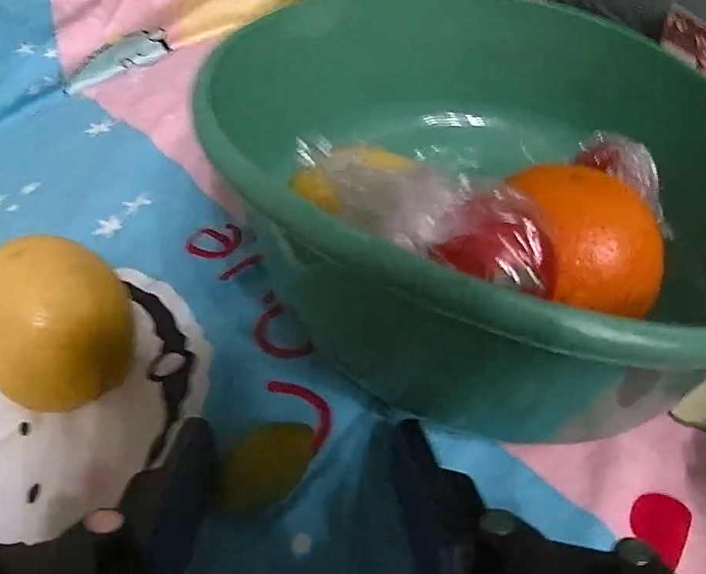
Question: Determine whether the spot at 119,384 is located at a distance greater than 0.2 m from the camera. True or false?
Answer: False

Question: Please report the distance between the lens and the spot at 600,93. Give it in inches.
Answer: 7.8 in

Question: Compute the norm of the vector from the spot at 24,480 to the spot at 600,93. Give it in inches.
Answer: 11.1 in

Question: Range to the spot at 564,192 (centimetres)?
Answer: 12.8 cm

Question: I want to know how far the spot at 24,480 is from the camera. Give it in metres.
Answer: 0.108 m

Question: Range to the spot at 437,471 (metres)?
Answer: 0.092 m

